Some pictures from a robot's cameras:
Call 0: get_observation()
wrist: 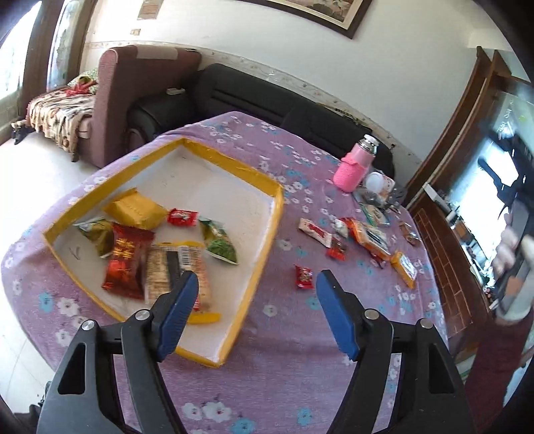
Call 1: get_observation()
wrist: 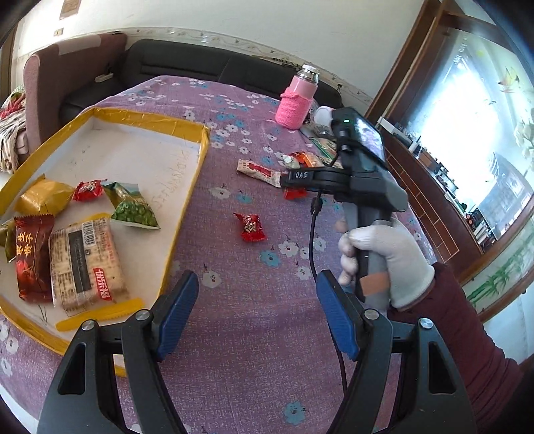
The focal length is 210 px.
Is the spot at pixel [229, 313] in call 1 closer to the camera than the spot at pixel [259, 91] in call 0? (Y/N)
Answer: Y
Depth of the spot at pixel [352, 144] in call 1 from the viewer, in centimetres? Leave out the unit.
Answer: 19
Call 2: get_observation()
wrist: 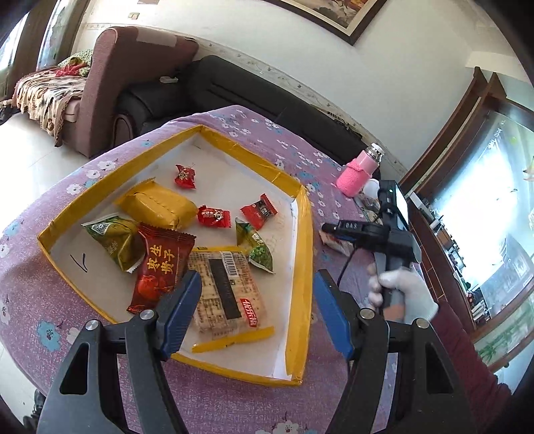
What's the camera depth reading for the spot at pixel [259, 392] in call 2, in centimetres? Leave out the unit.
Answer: 13
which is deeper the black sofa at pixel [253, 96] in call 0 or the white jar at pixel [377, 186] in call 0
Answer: black sofa
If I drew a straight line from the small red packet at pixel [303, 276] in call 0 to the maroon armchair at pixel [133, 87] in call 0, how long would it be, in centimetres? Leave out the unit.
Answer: 145
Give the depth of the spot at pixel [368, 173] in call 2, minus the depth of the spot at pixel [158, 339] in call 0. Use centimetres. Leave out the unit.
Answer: 49
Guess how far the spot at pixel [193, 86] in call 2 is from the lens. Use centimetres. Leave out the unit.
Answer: 131
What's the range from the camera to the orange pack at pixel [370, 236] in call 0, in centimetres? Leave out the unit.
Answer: 40
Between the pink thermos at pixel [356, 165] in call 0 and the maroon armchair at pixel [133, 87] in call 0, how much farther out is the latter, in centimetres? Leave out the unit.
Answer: 42
